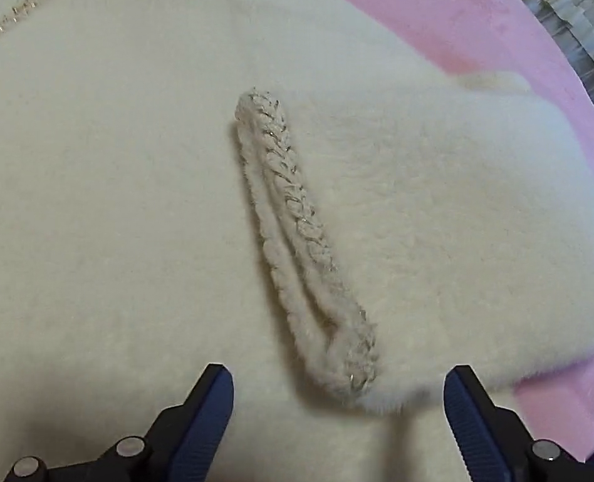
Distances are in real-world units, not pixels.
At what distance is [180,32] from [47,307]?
159 millimetres

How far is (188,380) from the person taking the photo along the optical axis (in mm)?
130

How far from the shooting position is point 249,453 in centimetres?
12.7

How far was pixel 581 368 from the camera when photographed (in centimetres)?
23.9

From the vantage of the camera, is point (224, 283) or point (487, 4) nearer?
point (224, 283)

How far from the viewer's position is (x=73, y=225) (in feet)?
0.412

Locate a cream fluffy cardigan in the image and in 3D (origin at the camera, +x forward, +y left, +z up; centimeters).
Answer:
(85, 225), at (12.8, 7.9, 0.7)

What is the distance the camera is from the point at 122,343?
124mm

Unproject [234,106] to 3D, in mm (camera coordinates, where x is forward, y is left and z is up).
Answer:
(180, 31, 66)

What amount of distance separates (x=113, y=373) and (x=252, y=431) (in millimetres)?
56

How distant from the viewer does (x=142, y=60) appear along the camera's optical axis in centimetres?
16.9

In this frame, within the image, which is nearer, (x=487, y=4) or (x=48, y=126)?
(x=48, y=126)

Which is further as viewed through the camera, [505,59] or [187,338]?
[505,59]

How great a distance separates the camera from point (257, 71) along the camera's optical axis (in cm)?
19.7

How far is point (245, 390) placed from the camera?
0.137 metres

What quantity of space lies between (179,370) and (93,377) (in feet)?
0.106

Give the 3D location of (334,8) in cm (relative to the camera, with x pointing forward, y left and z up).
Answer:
(26.4, -2.5, 18.5)

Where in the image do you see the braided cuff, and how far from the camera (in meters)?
(299, 238), 0.147 meters

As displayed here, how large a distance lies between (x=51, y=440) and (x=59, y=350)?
32 millimetres
